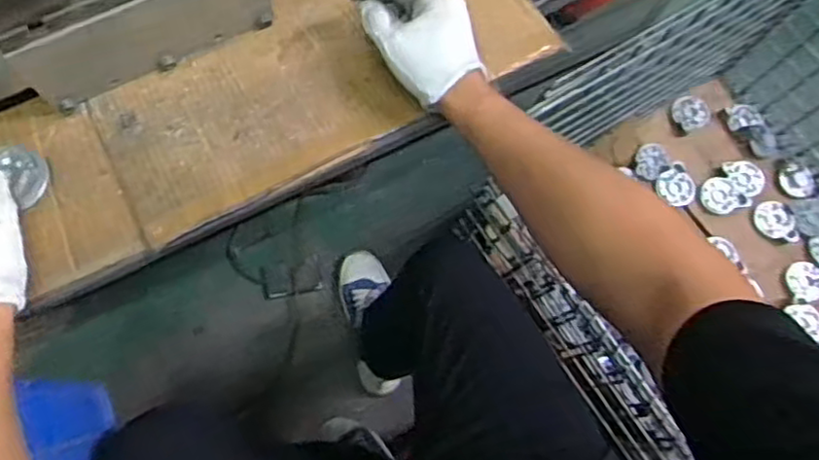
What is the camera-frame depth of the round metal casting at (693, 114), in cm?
131.7
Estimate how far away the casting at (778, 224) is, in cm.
127.3
